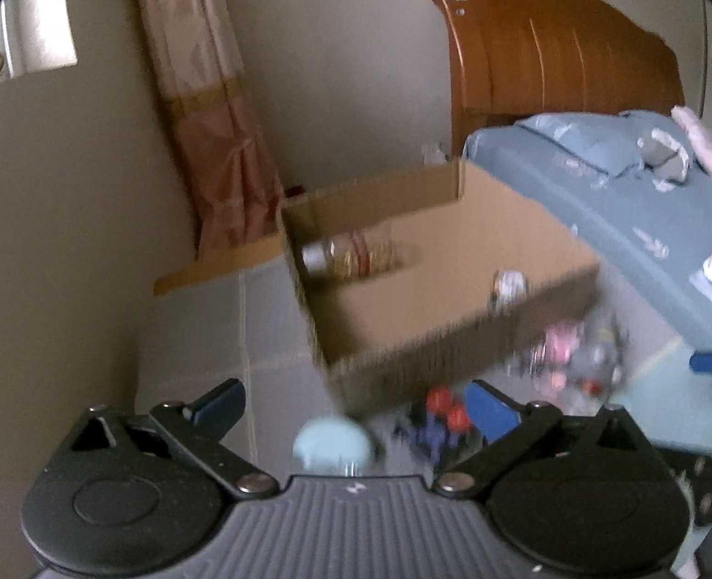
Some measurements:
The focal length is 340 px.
The 3D distance between the spot at pixel (514, 266) and the spot at pixel (274, 268) comes to 0.273 meters.
The spot at pixel (514, 266) lies at roughly 0.336 meters from the camera.
Of the spot at pixel (464, 173) and the spot at pixel (302, 437), the one with the larger depth is the spot at pixel (464, 173).
In the depth comparison of the spot at pixel (313, 83) and the spot at pixel (451, 481), the closer one is the spot at pixel (451, 481).
For the spot at pixel (594, 135) versus the spot at pixel (274, 268), closer to the camera is the spot at pixel (274, 268).
The vector from the spot at pixel (594, 135) to the spot at pixel (313, 83) has a length of 0.932 meters.
